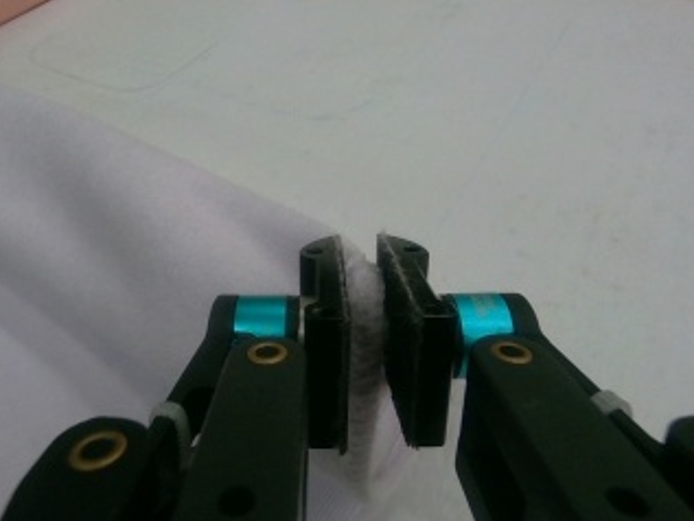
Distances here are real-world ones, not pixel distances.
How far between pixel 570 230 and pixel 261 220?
12.5 centimetres

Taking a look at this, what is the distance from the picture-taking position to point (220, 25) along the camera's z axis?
1.122 feet

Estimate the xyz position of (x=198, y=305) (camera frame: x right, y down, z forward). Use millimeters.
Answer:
(-51, 15, 159)

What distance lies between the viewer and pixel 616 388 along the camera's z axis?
15.9cm

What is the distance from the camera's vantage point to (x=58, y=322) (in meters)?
0.186

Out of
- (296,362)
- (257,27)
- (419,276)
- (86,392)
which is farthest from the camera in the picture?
(257,27)

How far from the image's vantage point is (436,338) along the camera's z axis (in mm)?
79

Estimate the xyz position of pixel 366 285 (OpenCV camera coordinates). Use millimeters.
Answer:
(4, 5, 102)

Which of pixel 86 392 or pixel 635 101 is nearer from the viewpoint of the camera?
pixel 86 392

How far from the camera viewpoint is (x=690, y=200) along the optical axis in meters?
0.206

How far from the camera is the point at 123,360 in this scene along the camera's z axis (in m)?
0.174

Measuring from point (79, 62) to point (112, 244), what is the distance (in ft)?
0.754

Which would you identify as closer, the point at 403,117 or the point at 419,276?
the point at 419,276

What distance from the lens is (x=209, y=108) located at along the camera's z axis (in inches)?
10.84

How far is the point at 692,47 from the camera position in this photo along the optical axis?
0.273m

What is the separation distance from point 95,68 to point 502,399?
0.356 metres

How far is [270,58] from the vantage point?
305 mm

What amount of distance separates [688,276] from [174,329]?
0.187m

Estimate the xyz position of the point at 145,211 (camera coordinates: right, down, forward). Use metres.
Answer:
(-0.075, -0.018, 0.171)

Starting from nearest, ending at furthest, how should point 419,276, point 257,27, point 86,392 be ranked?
point 419,276 → point 86,392 → point 257,27

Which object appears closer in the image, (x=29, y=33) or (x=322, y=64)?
(x=322, y=64)

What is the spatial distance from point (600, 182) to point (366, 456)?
0.163m

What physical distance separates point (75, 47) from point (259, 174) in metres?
0.227
